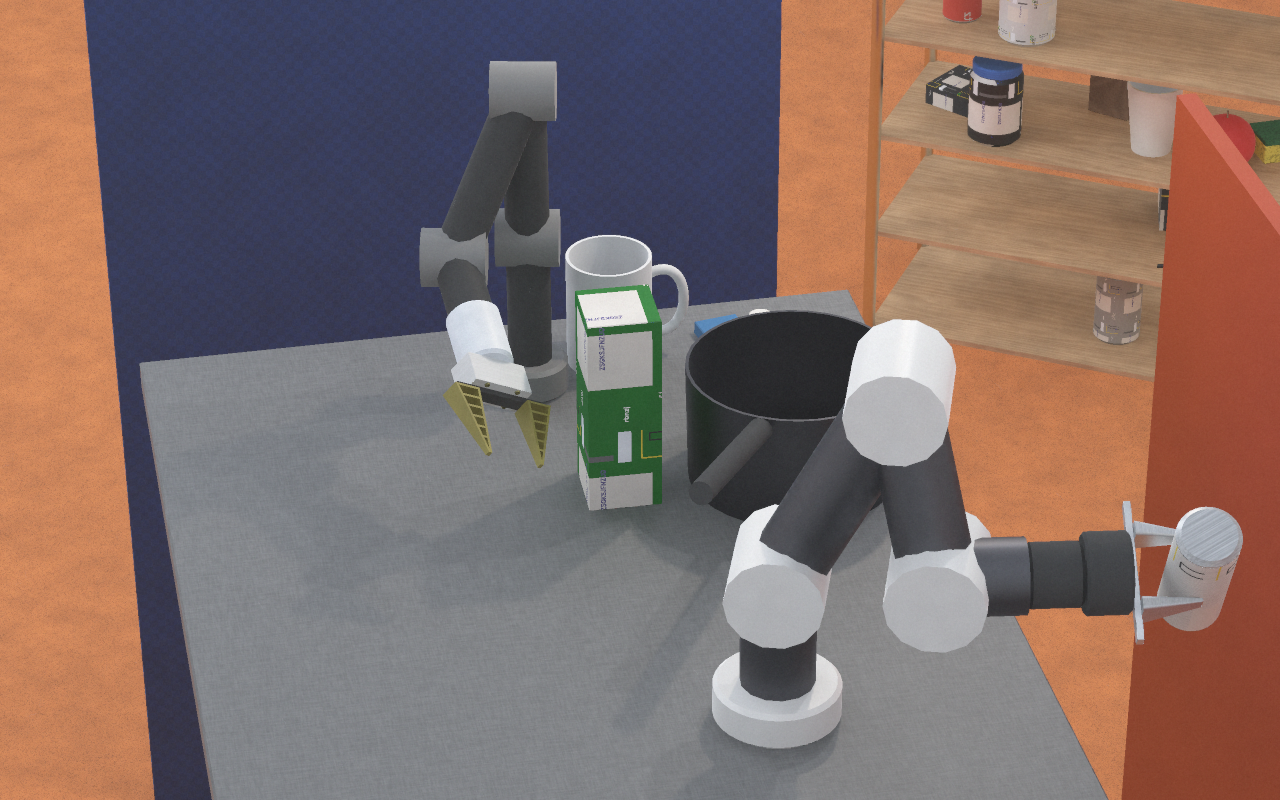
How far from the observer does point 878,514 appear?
3.38 metres

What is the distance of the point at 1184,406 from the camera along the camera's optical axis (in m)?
3.79

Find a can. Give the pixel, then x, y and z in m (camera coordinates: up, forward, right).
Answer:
(1201, 565), at (-0.130, 2.916, 0.441)

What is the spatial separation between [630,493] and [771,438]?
0.503ft

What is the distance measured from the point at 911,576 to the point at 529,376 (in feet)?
2.28

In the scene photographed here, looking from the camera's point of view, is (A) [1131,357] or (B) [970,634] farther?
(A) [1131,357]

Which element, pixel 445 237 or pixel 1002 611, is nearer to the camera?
pixel 1002 611

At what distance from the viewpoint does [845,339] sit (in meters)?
3.46

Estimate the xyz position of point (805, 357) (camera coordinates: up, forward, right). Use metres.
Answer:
(0.040, 3.488, 0.155)

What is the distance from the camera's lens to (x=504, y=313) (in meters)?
4.07

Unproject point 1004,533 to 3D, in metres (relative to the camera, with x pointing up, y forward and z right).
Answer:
(-0.173, 4.813, 0.472)

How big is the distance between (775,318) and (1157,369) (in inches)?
22.68

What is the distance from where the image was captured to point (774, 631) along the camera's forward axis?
9.902 ft

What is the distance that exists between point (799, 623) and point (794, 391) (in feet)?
1.74

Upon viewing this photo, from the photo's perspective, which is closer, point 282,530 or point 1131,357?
point 282,530

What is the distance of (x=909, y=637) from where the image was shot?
296.0cm

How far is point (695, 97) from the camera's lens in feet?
13.07

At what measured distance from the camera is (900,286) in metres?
5.36
